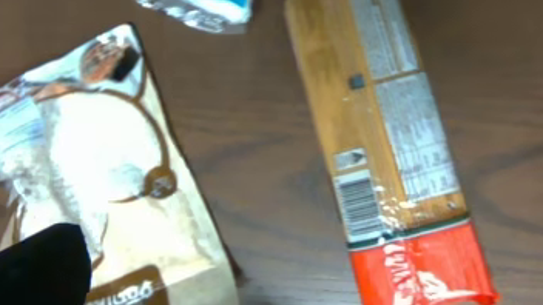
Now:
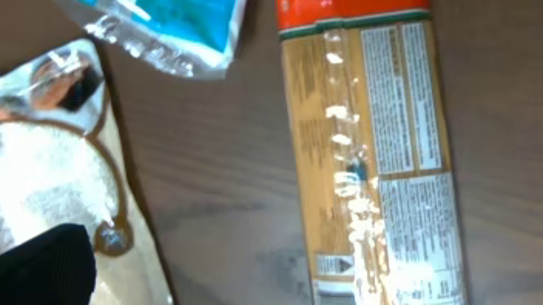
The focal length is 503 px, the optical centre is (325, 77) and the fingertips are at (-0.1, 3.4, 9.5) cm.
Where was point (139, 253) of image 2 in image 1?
[183, 193]
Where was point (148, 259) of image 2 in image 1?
[191, 197]
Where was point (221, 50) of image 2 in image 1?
[242, 6]
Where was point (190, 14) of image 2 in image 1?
out of view
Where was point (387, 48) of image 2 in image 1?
out of view
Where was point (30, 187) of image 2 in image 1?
[87, 146]
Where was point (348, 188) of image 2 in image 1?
[351, 95]
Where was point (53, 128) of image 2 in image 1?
[104, 95]
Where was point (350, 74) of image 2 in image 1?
[340, 11]
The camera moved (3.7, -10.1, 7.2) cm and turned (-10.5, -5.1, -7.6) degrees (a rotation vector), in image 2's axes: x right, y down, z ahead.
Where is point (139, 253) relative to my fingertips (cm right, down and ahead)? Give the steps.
Match in image 1: (183, 193)
Lens distortion: small
Corrected for the turn = (183, 193) rotated by (10.5, 5.1, 7.6) degrees = (225, 82)
Shift in y = 82 - 253 = -171 px
Pixels from centre = 82 - 77 = 5 px
Depth = (focal length · move down - pixels from centre · move ahead) / shift = (503 · (-10.1) - 5 · 7.2) / (-171) = (-5080.3 - 36) / (-171) = -5116.3 / (-171) = 29.9 cm
Right of the camera = (x - centre x) · depth / focal length = (139 - 325) · 29.9 / 503 = -11.1 cm
Down from the camera = (y - centre y) · depth / focal length = (253 - 77) · 29.9 / 503 = 10.5 cm
From the fingertips = (right, down, depth) - fingertips = (-11.1, 10.5, 29.9) - (-0.1, 3.4, 9.5) = (-11.0, 7.1, 20.4) cm
If I closed now, would that point be between the fingertips? no
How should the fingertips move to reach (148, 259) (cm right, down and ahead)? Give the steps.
Match in image 1: (191, 197)
Lens distortion: small
Corrected for the turn = (191, 197) rotated by (10.5, 5.1, 7.6) degrees = (232, 87)
Shift in y = 87 - 259 = -172 px
Pixels from centre = 87 - 77 = 10 px
Depth = (focal length · move down - pixels from centre · move ahead) / shift = (503 · (-10.1) - 10 · 7.2) / (-172) = (-5080.3 - 72) / (-172) = -5152.3 / (-172) = 30.0 cm
Right of the camera = (x - centre x) · depth / focal length = (148 - 325) · 30.0 / 503 = -10.6 cm
Down from the camera = (y - centre y) · depth / focal length = (259 - 77) · 30.0 / 503 = 10.9 cm
From the fingertips = (right, down, depth) - fingertips = (-10.6, 10.9, 30.0) - (-0.1, 3.4, 9.5) = (-10.5, 7.5, 20.5) cm
If I closed now, would that point be between the fingertips? no
